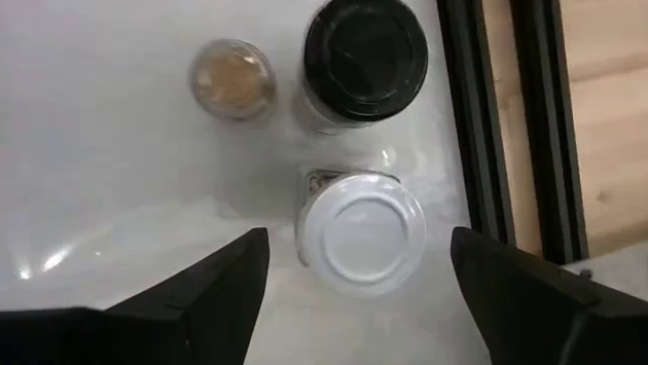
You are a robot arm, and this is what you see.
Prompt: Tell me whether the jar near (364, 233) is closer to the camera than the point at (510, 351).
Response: No

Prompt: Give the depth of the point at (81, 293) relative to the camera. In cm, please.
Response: 20.9 cm.

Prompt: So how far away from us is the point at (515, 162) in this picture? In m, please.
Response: Depth: 0.233 m.

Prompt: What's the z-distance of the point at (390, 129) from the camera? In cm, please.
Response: Somewhere near 22.5 cm.

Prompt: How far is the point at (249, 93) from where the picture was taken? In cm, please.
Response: 16.1 cm or so.

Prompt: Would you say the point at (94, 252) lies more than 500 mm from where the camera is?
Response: No

